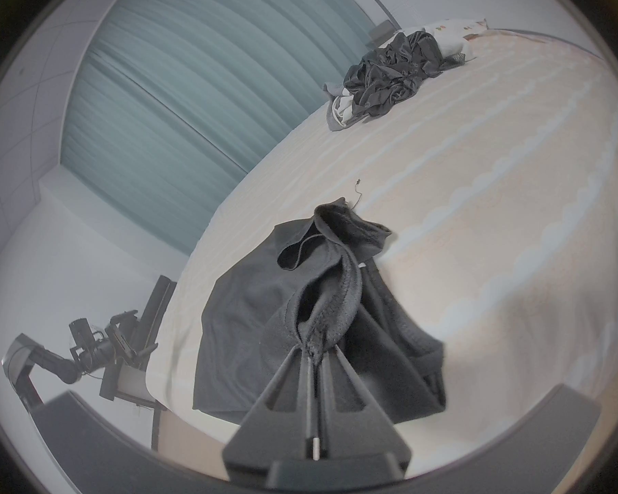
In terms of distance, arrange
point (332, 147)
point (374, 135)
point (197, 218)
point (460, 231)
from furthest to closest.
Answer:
point (197, 218) → point (332, 147) → point (374, 135) → point (460, 231)

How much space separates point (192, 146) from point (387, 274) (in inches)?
76.51

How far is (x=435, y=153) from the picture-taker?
0.535ft

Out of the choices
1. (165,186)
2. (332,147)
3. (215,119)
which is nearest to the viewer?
(332,147)

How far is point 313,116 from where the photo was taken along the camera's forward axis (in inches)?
36.07

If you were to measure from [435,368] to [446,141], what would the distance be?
231mm

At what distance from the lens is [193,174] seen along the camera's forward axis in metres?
1.549

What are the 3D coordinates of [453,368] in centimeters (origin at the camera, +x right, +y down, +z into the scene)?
(8.3, 6.9, 7.0)

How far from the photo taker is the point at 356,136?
1.059ft

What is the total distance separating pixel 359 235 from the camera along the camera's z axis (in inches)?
6.07

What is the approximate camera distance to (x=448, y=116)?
6.85 inches

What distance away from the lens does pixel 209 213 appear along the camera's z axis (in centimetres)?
189.1

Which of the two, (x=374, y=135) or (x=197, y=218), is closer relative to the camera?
(x=374, y=135)

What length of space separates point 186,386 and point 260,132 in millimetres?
1699

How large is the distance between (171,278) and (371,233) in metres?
2.699

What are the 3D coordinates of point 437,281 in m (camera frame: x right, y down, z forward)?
(0.090, 0.024, 0.106)

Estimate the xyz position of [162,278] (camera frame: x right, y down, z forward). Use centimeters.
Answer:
(-194.1, 40.0, 191.1)

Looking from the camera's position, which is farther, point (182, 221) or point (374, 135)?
point (182, 221)

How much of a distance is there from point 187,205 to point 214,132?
3.023 feet

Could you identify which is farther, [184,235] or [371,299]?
[184,235]

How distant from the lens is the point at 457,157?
140 millimetres

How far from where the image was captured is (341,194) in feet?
0.806

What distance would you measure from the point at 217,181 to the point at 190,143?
455 mm
